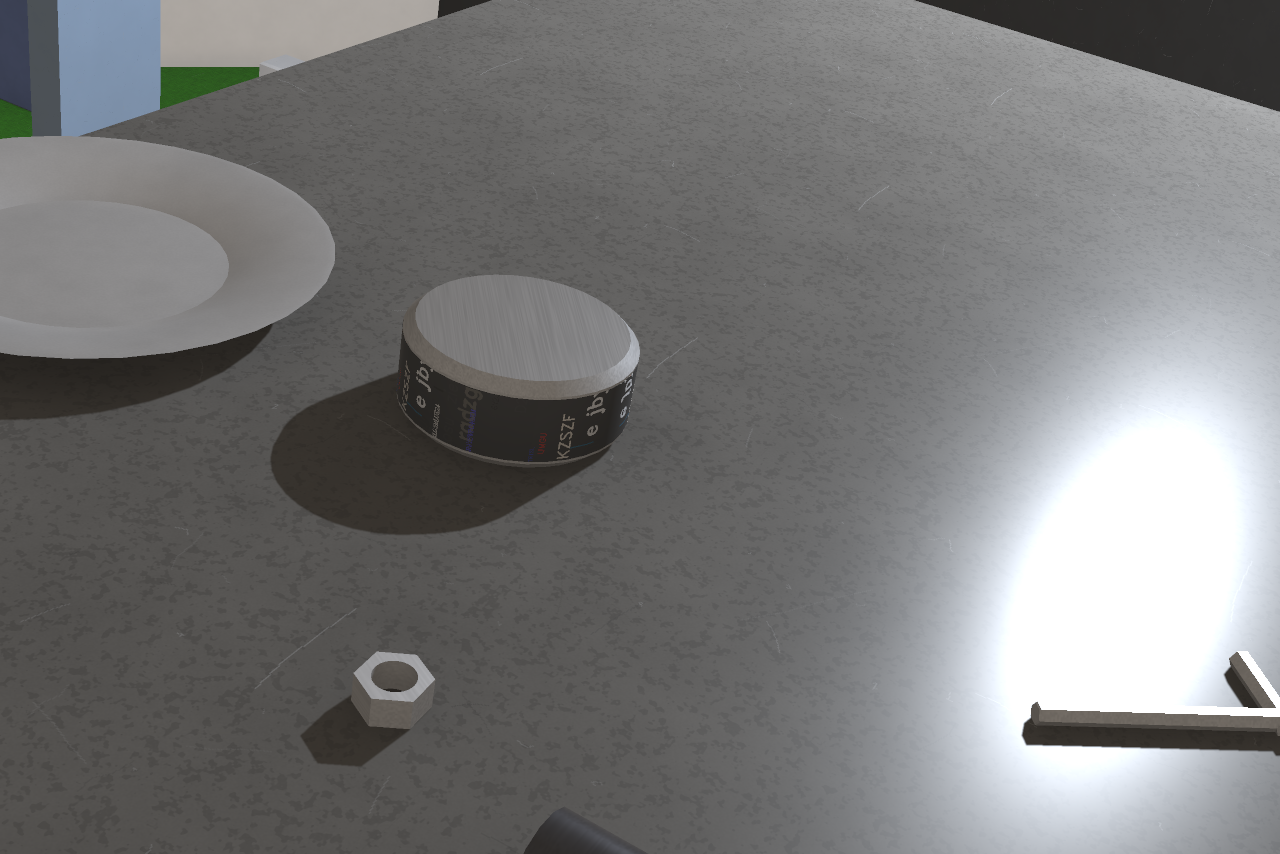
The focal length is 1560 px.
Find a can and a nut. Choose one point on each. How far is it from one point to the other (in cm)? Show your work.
Can: pixel (516, 370), depth ~ 52.7 cm
Nut: pixel (392, 677), depth ~ 43.5 cm
Offset in the image plane ~ 9.3 cm
Depth offset = 52.7 - 43.5 = 9.2 cm
Straight-line distance = sqrt(offset in the image plane**2 + depth offset**2) = sqrt(9.3**2 + 9.2**2) = 13.1 cm
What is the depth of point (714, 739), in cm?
44.1
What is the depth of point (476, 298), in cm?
56.7
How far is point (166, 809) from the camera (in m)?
0.39
